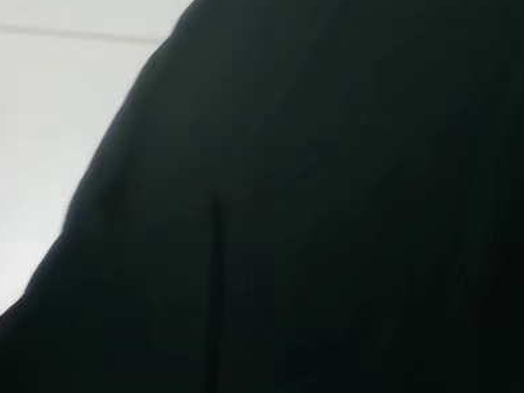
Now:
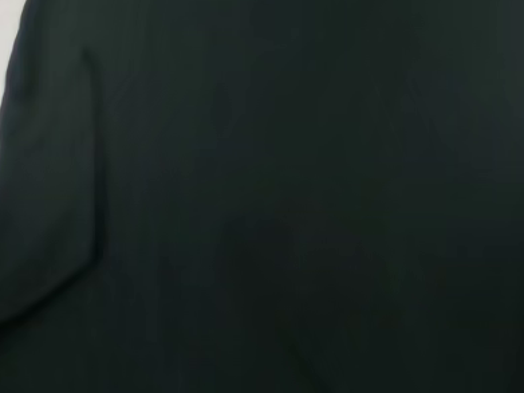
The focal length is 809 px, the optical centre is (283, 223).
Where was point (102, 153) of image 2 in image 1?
out of view
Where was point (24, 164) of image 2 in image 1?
[71, 319]
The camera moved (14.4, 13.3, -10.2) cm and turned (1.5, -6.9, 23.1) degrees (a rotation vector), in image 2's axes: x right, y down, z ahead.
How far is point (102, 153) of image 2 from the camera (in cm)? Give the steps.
Match in image 1: out of view, so can't triangulate
Depth by eye ≈ 46.7 cm
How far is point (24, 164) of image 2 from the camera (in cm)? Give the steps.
Match in image 1: (71, 319)
Lens distortion: small
With the camera's turn undone = (71, 319) rotated by (-1.5, 6.9, -23.1) degrees = (227, 393)
Shift in y = 393 − 164 = 229 px
Pixels from centre = 393 − 223 = 170 px
Depth = (focal length × move down − pixels from centre × move ahead) ÷ shift = (809 × 13.3 − 170 × (-10.2)) ÷ 229 = (10759.7 − (-1734)) ÷ 229 = 12493.7 ÷ 229 = 54.6 cm
